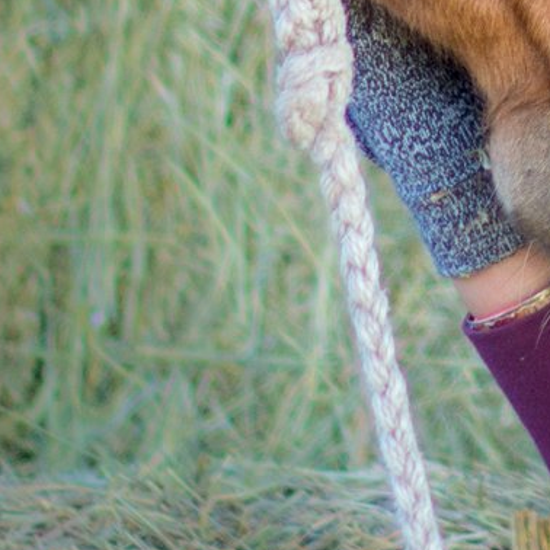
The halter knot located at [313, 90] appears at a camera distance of 1.3 m.
